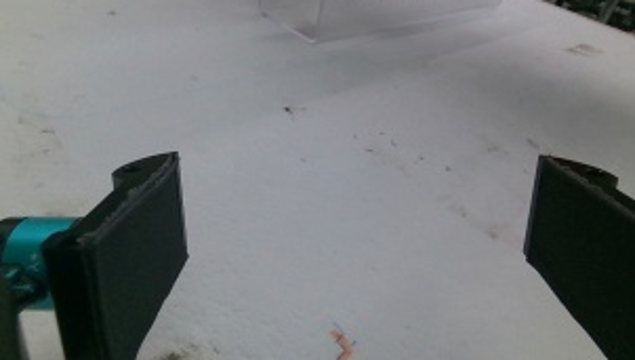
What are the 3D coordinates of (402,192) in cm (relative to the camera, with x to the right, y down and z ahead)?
(3.9, 0.6, 21.1)

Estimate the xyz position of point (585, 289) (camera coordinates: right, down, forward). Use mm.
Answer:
(49, 20, 84)

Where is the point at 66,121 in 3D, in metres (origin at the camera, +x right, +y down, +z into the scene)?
(-0.114, -0.027, 0.204)

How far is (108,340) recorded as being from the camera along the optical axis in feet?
0.22

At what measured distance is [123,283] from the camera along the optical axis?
7.2 cm

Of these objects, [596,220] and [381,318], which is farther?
[381,318]

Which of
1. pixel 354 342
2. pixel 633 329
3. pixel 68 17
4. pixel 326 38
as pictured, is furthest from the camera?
pixel 326 38

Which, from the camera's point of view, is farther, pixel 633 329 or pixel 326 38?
pixel 326 38

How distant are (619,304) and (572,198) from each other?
20 mm

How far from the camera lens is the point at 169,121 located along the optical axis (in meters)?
0.22

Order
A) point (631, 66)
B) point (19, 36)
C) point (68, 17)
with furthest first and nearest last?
point (631, 66), point (68, 17), point (19, 36)

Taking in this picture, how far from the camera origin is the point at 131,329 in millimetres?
76

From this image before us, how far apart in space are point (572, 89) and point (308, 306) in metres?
0.31

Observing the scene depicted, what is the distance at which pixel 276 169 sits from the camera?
20.6 centimetres

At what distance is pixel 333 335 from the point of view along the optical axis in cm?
14.7

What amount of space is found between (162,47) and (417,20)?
232 mm

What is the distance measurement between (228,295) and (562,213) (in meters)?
0.10

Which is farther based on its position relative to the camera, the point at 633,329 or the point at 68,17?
the point at 68,17

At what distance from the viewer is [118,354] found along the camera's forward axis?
7.1 cm

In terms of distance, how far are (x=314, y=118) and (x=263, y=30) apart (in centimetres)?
11.8

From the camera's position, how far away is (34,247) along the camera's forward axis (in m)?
0.07

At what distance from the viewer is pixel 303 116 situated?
0.25 m

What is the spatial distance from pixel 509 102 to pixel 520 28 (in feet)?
0.64
